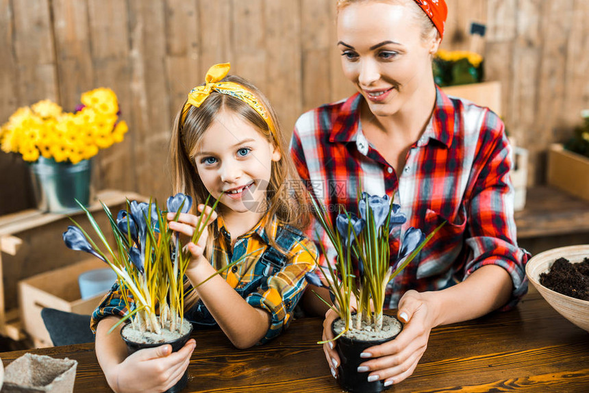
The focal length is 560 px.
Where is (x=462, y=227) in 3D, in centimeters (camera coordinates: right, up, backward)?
(45, -8, -151)

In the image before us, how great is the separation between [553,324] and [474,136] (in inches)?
21.1

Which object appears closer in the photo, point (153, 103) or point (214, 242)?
point (214, 242)

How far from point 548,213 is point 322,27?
159cm

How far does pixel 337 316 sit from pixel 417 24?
722 millimetres

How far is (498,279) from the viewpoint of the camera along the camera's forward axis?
1269 millimetres

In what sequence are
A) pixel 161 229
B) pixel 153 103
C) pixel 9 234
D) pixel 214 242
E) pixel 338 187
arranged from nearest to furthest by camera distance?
pixel 161 229
pixel 214 242
pixel 338 187
pixel 9 234
pixel 153 103

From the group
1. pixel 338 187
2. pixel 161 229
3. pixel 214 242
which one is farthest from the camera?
pixel 338 187

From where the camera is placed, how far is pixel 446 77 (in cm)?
298

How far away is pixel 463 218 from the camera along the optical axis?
1530mm

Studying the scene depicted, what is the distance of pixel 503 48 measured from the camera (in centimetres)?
331

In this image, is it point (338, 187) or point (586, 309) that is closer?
point (586, 309)

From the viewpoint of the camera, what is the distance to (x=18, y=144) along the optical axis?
94.7 inches

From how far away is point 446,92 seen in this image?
9.24 ft

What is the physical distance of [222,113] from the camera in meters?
1.21

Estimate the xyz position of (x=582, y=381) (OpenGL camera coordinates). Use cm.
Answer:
(51, -33, -98)

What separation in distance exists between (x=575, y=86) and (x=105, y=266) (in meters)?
2.89

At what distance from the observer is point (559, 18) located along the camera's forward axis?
3285mm

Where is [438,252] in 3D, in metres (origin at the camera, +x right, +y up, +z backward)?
(0.40, -0.16, -1.56)

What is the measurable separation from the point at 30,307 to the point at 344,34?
1.83 meters

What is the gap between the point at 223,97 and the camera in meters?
1.24

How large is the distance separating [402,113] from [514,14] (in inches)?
85.9

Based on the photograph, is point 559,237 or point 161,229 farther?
point 559,237
